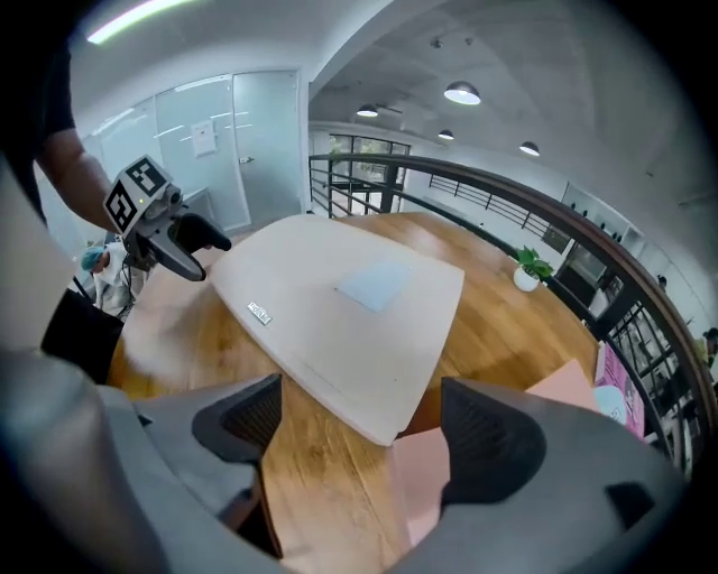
Question: What's the range from the camera to the point at (x=488, y=233)?
1) 82.3 centimetres 2) 40.5 centimetres 3) 57.8 centimetres
Answer: 3

Question: What's the range from the camera to the point at (x=466, y=156)?
1) 451.1 centimetres 2) 987.7 centimetres 3) 206.1 centimetres
Answer: 1

Question: What's the range from the camera to the point at (x=506, y=358)?
1) 27.9 centimetres 2) 19.1 centimetres
Answer: 2

Question: What's the range from the camera to the point at (x=286, y=196)?
1) 246.7 centimetres 2) 145.8 centimetres 3) 86.2 centimetres
Answer: 1

